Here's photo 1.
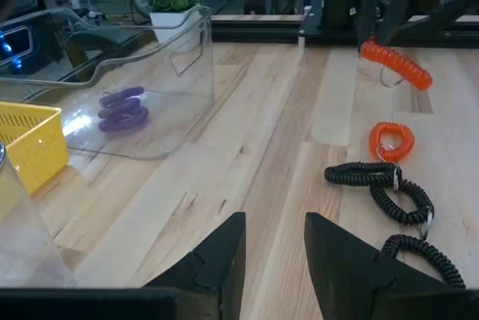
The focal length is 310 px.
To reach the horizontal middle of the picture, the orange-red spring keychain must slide left.
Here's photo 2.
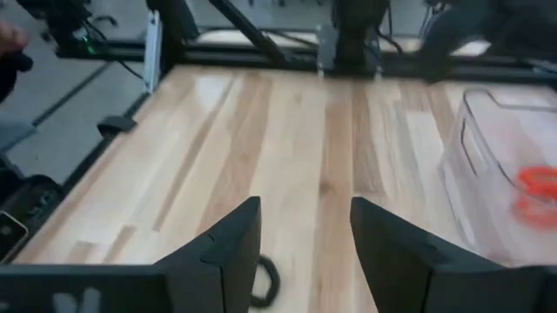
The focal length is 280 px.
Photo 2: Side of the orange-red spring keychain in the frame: right.
